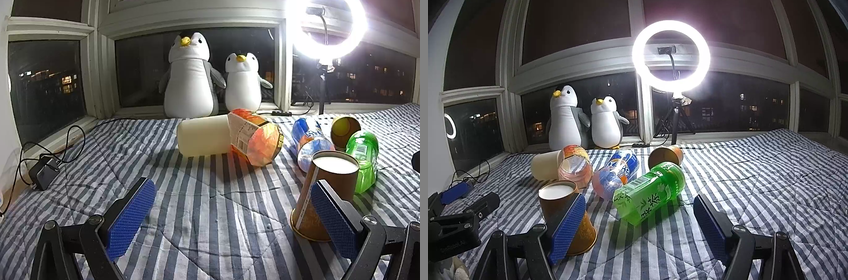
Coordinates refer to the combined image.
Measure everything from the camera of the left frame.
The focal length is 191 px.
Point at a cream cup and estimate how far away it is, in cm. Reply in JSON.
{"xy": [203, 140], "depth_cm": 33.6}
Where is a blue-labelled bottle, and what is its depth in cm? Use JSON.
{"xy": [310, 142], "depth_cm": 28.1}
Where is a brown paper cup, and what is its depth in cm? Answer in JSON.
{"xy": [339, 182], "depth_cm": 14.8}
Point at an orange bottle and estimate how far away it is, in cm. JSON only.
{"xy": [255, 140], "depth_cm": 29.4}
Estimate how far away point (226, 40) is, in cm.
63.2
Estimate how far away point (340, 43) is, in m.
0.518
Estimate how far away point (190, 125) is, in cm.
33.8
